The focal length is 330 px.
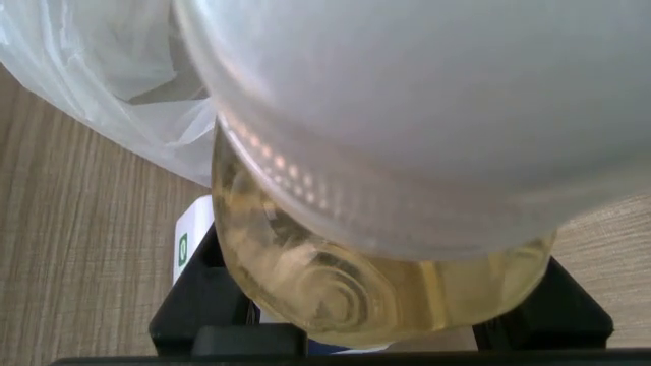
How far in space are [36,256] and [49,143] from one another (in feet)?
0.217

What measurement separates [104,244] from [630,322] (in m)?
0.410

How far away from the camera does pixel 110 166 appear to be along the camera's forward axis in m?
0.205

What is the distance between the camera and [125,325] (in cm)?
17.5

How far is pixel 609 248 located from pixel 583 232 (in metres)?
0.025

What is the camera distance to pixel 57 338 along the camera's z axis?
15.9 cm

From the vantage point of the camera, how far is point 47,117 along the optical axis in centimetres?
19.7

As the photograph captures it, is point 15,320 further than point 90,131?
No

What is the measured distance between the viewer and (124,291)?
0.182m

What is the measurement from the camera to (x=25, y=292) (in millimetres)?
160

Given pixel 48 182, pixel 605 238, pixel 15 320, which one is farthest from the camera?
pixel 605 238

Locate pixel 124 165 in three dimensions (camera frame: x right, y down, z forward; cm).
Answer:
(-12.6, -1.0, 20.9)

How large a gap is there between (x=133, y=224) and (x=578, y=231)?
388mm

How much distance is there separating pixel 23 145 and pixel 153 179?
6.7 centimetres

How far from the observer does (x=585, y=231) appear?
32.3cm

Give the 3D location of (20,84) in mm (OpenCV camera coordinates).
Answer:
(-181, -58, 197)

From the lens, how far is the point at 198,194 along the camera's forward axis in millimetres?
227

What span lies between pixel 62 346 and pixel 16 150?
4.25 inches

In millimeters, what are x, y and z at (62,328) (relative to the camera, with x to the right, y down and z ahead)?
(-128, 72, 162)

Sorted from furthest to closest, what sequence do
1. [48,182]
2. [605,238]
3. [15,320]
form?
1. [605,238]
2. [48,182]
3. [15,320]

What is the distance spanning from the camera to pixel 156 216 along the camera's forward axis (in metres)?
0.207

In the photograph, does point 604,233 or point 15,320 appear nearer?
point 15,320
